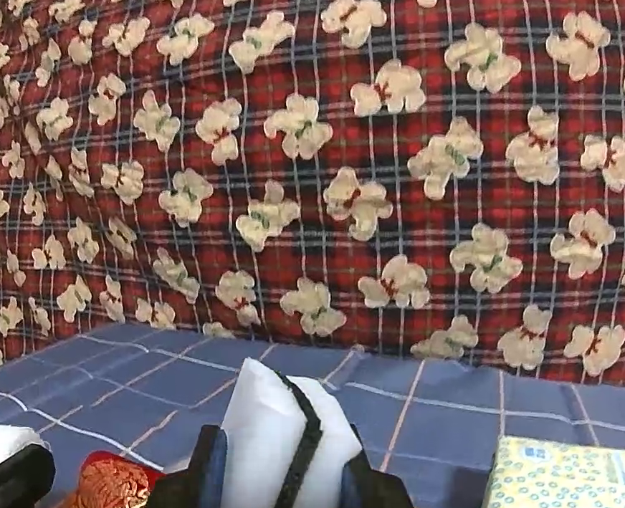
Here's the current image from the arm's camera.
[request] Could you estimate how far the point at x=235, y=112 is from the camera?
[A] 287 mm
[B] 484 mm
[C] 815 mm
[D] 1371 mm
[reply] B
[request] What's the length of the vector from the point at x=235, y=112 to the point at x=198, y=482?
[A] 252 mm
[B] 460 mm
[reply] B
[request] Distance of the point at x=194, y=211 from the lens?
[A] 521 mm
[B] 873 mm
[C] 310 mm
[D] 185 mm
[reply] A
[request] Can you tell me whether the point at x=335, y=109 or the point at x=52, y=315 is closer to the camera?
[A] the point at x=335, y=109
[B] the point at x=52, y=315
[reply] A
